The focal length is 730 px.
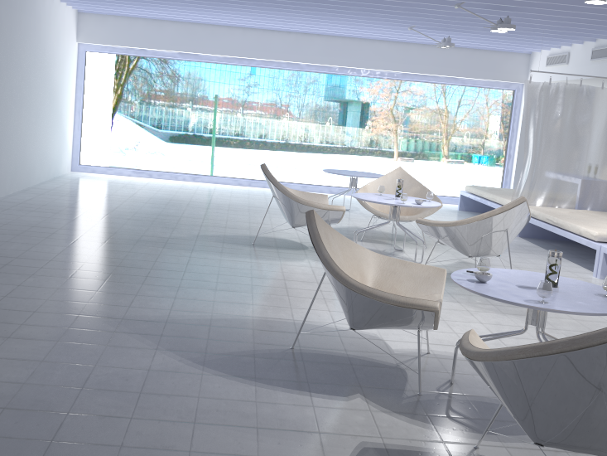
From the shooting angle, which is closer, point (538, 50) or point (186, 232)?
point (186, 232)

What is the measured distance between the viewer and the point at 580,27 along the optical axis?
8355mm

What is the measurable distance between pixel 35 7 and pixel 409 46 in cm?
559

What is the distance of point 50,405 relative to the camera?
293 centimetres

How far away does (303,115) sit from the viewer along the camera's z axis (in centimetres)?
1318

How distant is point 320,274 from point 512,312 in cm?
146

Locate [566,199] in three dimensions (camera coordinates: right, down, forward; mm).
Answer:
(3167, -349, 9065)

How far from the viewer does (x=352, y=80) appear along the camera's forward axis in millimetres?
13148

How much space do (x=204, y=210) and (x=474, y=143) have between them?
259 inches

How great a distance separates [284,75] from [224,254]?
7.44 metres

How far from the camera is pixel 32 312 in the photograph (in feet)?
13.4

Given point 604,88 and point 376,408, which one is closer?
point 376,408

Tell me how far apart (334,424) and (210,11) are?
769 cm

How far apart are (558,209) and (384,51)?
4058 mm

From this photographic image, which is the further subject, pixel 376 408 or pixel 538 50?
pixel 538 50

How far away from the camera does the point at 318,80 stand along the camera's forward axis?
13.1m

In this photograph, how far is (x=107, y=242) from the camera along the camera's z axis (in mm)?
6228

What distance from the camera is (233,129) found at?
1313 centimetres

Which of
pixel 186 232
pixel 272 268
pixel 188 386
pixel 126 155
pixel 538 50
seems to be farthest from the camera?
pixel 126 155

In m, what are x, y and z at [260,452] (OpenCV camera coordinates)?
(-0.16, 0.83, 2.75)

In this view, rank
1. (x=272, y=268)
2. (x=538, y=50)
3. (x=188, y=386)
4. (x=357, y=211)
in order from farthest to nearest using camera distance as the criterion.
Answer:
(x=538, y=50)
(x=357, y=211)
(x=272, y=268)
(x=188, y=386)

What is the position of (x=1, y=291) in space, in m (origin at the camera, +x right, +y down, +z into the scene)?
(-1.86, 0.39, 4.44)

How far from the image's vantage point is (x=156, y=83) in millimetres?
12879
